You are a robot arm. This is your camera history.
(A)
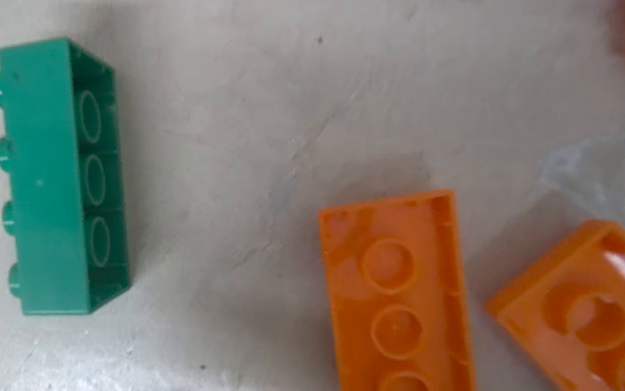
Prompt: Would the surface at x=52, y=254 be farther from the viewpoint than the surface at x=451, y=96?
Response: no

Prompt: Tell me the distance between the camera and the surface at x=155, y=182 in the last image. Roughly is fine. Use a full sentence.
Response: Looking through the camera, the surface at x=155, y=182 in the last image is about 14 cm away.

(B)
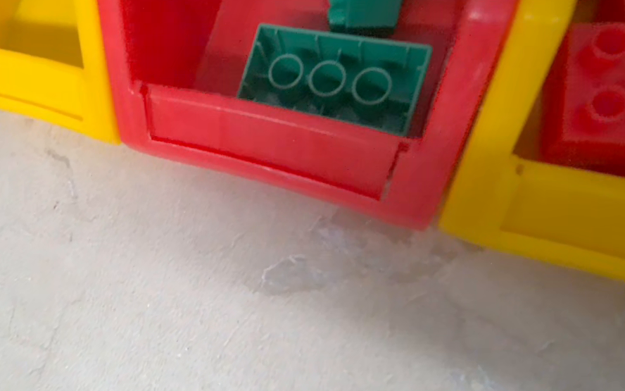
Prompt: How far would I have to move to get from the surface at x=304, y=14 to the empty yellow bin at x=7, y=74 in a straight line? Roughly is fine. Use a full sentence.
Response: The actual distance between the surface at x=304, y=14 and the empty yellow bin at x=7, y=74 is close to 13 cm.

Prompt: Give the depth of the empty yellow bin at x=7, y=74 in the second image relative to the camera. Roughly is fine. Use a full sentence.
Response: The camera sees the empty yellow bin at x=7, y=74 in the second image at a depth of 19 cm.

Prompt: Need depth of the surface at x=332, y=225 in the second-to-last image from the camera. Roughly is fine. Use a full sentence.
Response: The surface at x=332, y=225 in the second-to-last image is at a depth of 13 cm.

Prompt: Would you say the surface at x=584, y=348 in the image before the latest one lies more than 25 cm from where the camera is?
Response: no

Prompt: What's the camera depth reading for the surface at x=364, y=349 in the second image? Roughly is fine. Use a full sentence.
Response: Seen from the camera, the surface at x=364, y=349 in the second image lies at a depth of 19 cm.

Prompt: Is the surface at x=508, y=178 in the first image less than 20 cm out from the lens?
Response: yes

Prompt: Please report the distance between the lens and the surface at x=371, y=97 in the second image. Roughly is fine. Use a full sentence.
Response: Measured from the camera, the surface at x=371, y=97 in the second image is 19 cm away.

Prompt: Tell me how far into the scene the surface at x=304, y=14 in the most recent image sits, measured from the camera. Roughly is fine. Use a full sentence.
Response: The distance from the camera to the surface at x=304, y=14 in the most recent image comes out to 22 cm.

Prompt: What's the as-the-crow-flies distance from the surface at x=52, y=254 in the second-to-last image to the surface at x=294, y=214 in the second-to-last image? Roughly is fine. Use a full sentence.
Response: Between the surface at x=52, y=254 in the second-to-last image and the surface at x=294, y=214 in the second-to-last image, the distance is 7 cm.

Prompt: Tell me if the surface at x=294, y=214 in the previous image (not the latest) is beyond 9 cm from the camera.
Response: yes

